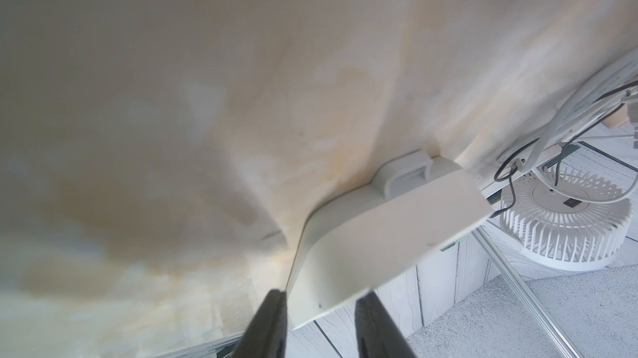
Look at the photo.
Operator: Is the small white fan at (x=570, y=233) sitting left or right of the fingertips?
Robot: right
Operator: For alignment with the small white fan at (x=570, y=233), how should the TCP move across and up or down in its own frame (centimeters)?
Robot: right: 32, down: 13
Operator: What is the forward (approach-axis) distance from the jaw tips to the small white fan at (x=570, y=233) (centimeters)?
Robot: 16
